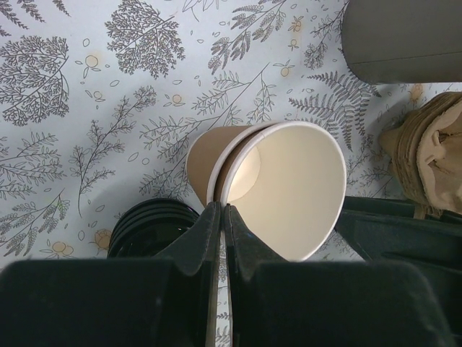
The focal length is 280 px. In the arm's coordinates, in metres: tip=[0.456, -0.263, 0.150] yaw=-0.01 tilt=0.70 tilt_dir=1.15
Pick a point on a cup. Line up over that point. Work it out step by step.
Cup: pixel (281, 173)
Going straight down, the gripper lands at: (222, 210)
Offset right in the picture ≈ 0.063 m
Offset up in the picture ≈ 0.005 m
Picture right, in the arm's axes = (cos(yaw), sin(yaw)) = (cos(-0.01), sin(-0.01)) = (1.000, -0.010)
Picture up, in the arm's axes = (-sin(yaw), cos(yaw)) = (0.010, 1.000)
Move = offset right * picture right + offset up * picture up = 0.063 * (1.000, -0.010) + 0.005 * (0.010, 1.000) = (0.063, 0.004) m
Goal = tip + move = (0.456, -0.263) + (0.063, 0.004) = (0.519, -0.259) m
Length of the move = sqrt(0.063^2 + 0.004^2) = 0.063 m
Lined up before the move (within 0.02 m)? 0.063 >= 0.02, so no
